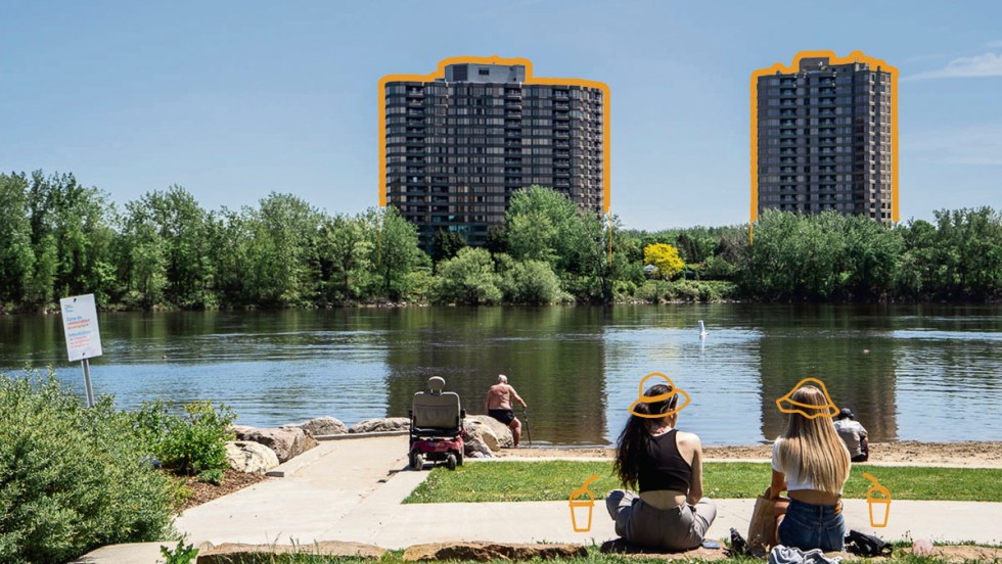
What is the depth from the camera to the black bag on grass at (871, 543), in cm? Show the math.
Edge pixels: (844, 539), (892, 552)
Real size across the view ≈ 40.4 cm
Size in the image = √((892 − 844)² + (552 − 539)²) = 50 px
Focal length ≈ 930 px
Distance from the camera = focal length × real size / size in the image = 930 × 40.4 / 50 = 751.4 cm
